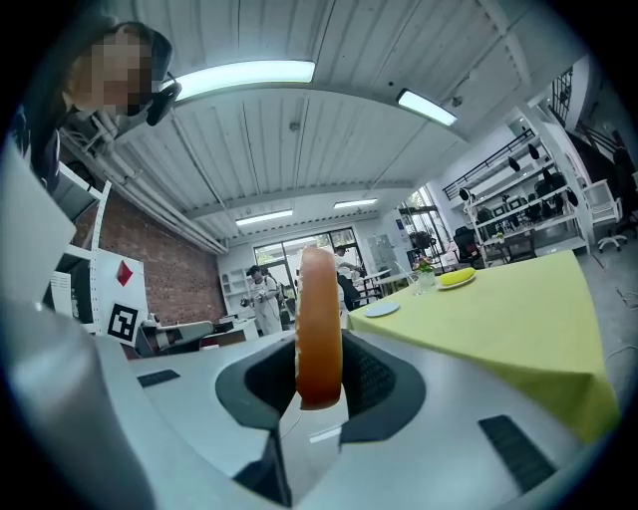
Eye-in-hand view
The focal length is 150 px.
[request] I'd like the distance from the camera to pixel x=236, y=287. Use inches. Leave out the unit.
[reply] 153
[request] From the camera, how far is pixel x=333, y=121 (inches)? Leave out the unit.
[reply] 64
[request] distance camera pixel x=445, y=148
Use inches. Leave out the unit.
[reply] 96
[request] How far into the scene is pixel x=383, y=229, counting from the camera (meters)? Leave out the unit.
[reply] 5.04
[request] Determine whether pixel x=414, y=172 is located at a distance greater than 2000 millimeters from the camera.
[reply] Yes
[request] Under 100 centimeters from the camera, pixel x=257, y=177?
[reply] No
